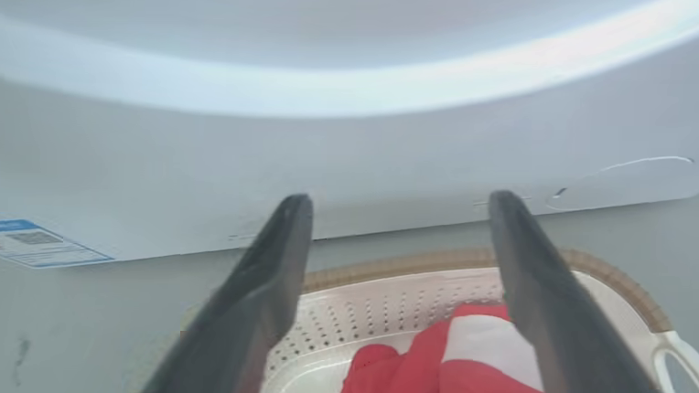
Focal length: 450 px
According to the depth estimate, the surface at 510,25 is 19 cm from the camera.
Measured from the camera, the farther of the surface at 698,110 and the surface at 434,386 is the surface at 434,386.
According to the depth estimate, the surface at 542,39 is 20 cm from the camera.
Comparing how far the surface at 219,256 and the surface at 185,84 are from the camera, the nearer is the surface at 185,84.
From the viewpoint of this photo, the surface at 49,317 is 46 cm away.
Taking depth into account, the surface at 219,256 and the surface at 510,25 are 35 cm apart.
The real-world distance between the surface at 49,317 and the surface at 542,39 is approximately 49 cm.
